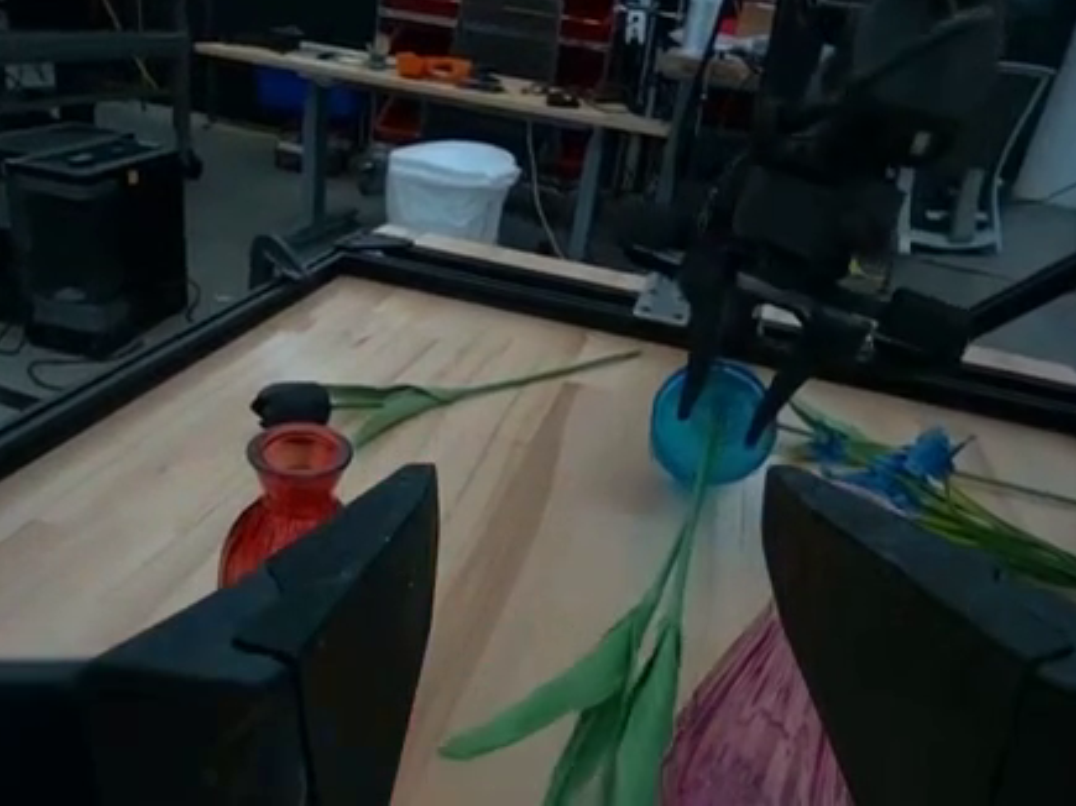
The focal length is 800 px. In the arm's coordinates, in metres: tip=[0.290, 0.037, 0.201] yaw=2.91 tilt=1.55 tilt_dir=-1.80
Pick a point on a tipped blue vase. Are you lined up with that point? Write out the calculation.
Tipped blue vase: at (706, 419)
Going straight down, the gripper lands: below the picture
Gap right in the picture ≈ 0.097 m
Gap up in the picture ≈ 0.301 m
Picture right, in the arm's axes = (cos(yaw), sin(yaw)) = (cos(2.91), sin(2.91)) = (-0.973, 0.230)
Picture up, in the arm's axes = (-sin(yaw), cos(yaw)) = (-0.230, -0.973)
Move = gap right · picture right + gap up · picture up = 0.097 · (-0.973, 0.230) + 0.301 · (-0.230, -0.973) = (-0.164, -0.271) m
Goal = tip + move = (0.290, 0.037) + (-0.164, -0.271) = (0.126, -0.234) m
Distance to move = √((-0.164)² + (-0.271)²) = 0.317 m
Lined up (within 0.02 m)? 0.317 ≥ 0.02, so no
